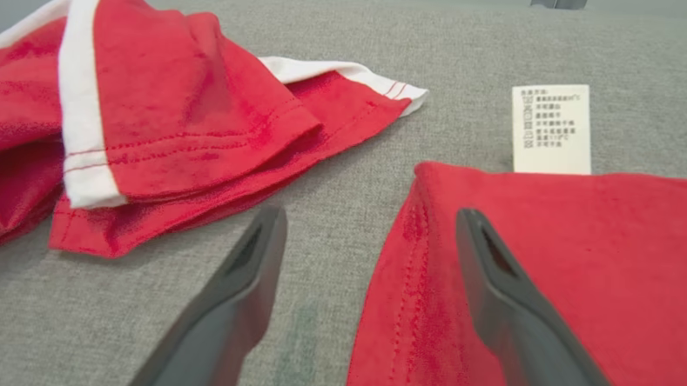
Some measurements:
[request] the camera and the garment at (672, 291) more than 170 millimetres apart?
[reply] no
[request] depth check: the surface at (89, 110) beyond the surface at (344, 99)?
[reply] no
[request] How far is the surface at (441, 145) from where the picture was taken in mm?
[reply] 177
